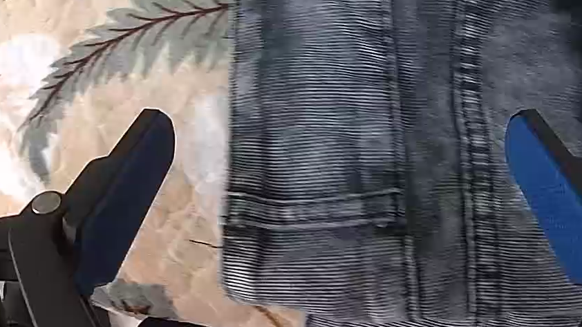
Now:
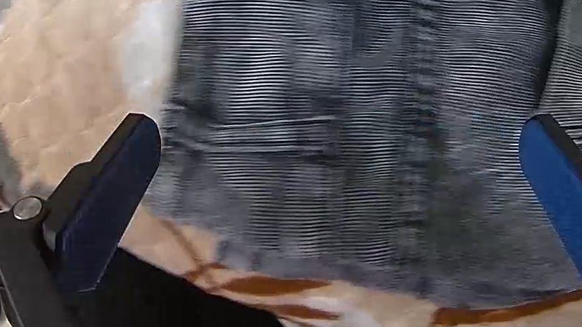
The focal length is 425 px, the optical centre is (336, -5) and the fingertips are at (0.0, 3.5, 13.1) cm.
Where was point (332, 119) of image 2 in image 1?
[397, 191]
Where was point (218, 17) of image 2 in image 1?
[267, 105]
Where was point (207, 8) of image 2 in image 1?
[256, 98]
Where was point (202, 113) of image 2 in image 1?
[266, 197]
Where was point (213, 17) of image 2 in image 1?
[263, 106]
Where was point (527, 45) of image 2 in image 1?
[569, 88]
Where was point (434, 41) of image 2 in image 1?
[481, 102]
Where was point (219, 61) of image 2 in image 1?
[275, 147]
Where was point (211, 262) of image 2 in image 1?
out of view
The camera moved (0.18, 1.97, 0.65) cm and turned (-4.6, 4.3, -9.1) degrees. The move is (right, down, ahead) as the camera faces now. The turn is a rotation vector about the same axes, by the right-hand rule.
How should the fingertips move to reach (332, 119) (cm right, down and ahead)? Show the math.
Match in image 1: (397, 191)
Lens distortion: too large to triangulate
Estimated depth ≈ 14.3 cm
Right of the camera = (x − centre x) × depth ÷ focal length = (332 − 336) × 14.3 ÷ 425 = -0.1 cm
Down from the camera = (y − centre y) × depth ÷ focal length = (119 − (-5)) × 14.3 ÷ 425 = 4.2 cm
From the fingertips = (right, down, depth) − fingertips = (-0.1, 4.2, 14.3) − (0.0, 3.5, 13.1) = (-0.1, 0.7, 1.2) cm
Between the fingers? maybe
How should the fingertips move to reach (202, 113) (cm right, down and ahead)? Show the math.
Match in image 1: (266, 197)
Lens distortion: too large to triangulate
Estimated depth ≈ 14.5 cm
Right of the camera ≈ -4.9 cm
Down from the camera ≈ 4.3 cm
From the fingertips = (right, down, depth) − fingertips = (-4.9, 4.3, 14.5) − (0.0, 3.5, 13.1) = (-4.9, 0.8, 1.4) cm
Between the fingers? maybe
